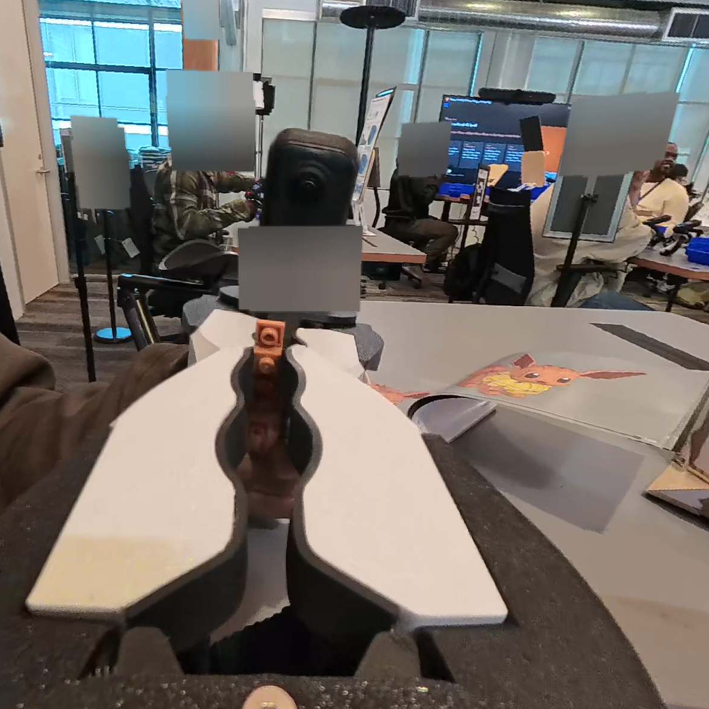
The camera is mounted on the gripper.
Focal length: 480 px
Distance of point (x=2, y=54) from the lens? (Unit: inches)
112.1in
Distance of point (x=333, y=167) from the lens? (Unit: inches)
9.3in
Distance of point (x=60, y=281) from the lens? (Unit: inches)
154.1in
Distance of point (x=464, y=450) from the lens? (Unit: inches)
15.3in
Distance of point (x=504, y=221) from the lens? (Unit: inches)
98.5in
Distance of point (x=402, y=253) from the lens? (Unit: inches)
77.5in
